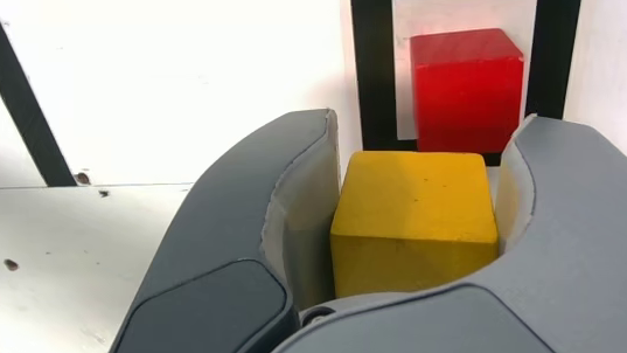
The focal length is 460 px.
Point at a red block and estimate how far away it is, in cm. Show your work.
Pixel: (469, 94)
Edges: (414, 96), (523, 89)
Apparent size = √((523 − 414)² + (96 − 89)²) = 109 px
Real size ≈ 4.0 cm
Distance from the camera = focal length × real size / apparent size = 460 × 4.0 / 109 = 16.9 cm
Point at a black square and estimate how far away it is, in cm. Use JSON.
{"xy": [371, 52], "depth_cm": 21.1}
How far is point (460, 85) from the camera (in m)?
0.172
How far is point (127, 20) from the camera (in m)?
0.214
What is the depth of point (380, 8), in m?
0.201
